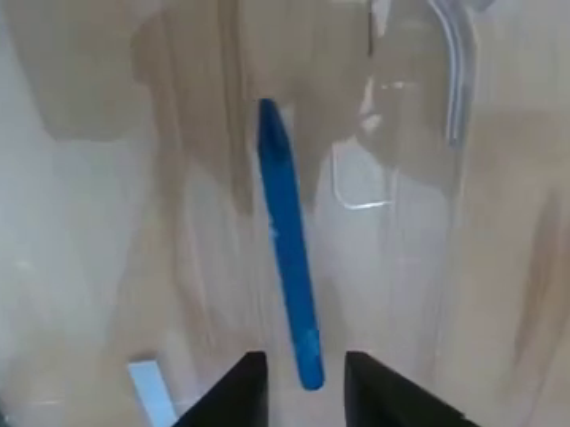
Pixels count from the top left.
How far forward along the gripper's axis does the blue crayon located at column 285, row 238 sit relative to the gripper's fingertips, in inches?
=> 1.2 in.
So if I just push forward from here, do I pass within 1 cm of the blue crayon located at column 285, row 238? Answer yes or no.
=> No.
